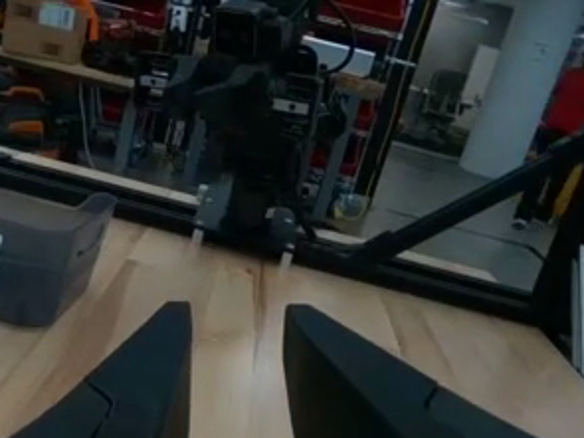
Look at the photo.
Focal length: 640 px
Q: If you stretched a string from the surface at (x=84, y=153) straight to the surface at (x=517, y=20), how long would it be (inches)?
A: 139.5
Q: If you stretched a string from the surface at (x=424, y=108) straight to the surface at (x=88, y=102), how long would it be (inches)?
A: 117.8
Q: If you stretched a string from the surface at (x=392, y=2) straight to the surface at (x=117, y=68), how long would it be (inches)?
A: 69.1
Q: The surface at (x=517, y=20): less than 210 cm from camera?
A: No
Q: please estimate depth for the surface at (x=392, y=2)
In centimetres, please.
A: 377.2
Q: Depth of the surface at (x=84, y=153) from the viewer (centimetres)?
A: 301.8
